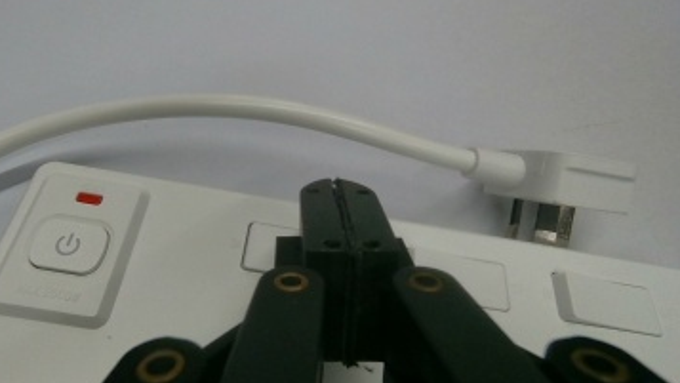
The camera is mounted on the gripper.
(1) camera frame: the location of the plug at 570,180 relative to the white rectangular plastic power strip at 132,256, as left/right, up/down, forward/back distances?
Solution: Right 12.6 centimetres, up 2.0 centimetres, forward 1.8 centimetres.
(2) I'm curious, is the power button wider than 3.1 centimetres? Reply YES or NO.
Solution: NO.
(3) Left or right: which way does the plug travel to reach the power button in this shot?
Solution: Left.
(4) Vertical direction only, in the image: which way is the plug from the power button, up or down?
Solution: Up.
